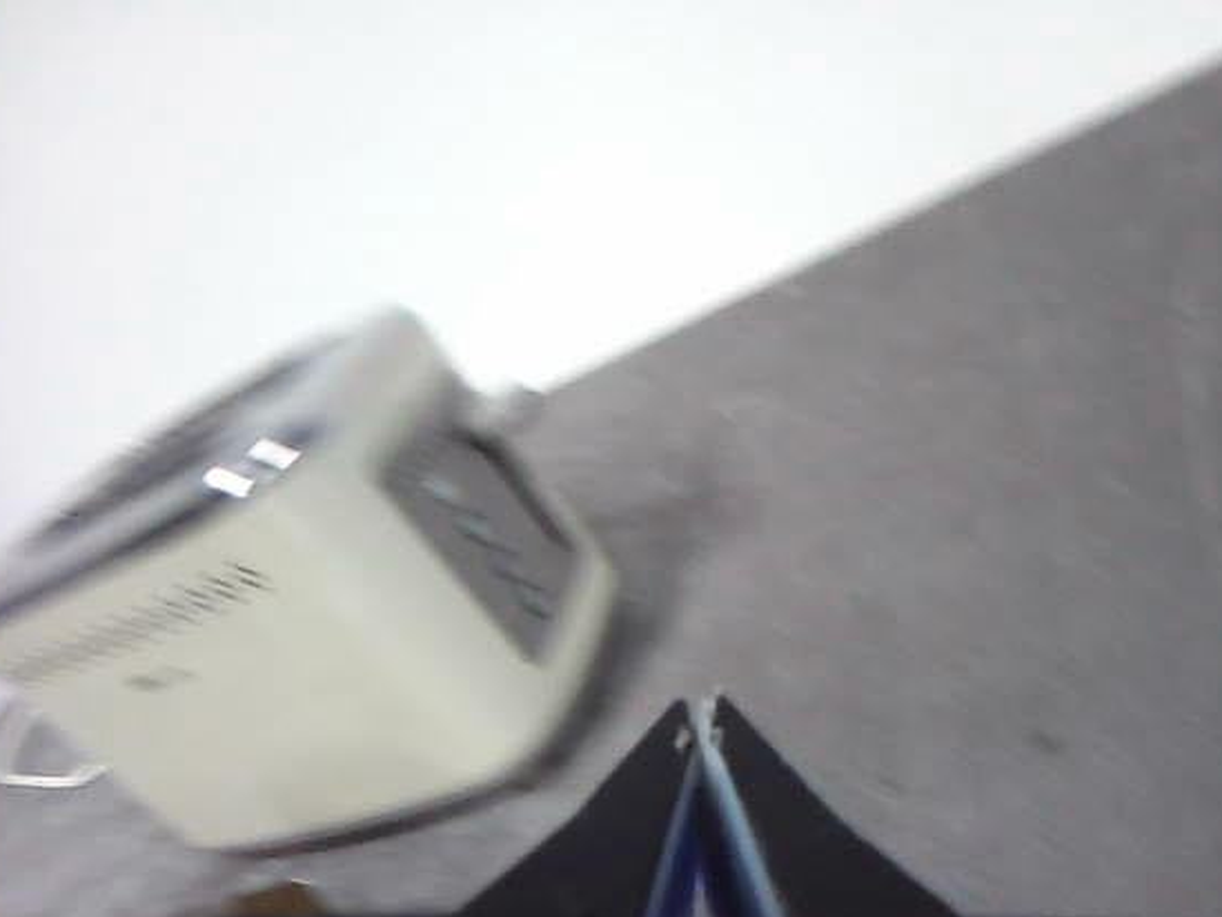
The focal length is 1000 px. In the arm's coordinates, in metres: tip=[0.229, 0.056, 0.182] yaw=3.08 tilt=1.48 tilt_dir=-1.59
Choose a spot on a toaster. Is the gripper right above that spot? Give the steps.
Toaster: pixel (308, 613)
Where the gripper would land: below the image
Gap right in the image: about -0.181 m
Gap up in the image: about 0.221 m
Image right, in the arm's axes = (cos(yaw), sin(yaw)) = (cos(3.08), sin(3.08)) = (-0.998, 0.062)
Image up, in the arm's axes = (-sin(yaw), cos(yaw)) = (-0.062, -0.998)
Move = gap right * image right + gap up * image up = -0.181 * (-0.998, 0.062) + 0.221 * (-0.062, -0.998) = (0.167, -0.232) m
New position = tip + move = (0.229, 0.056) + (0.167, -0.232) = (0.396, -0.176) m
Length of the move = sqrt(0.167^2 + (-0.232)^2) = 0.286 m
Lined up (within 0.02 m)? 0.286 >= 0.02, so no
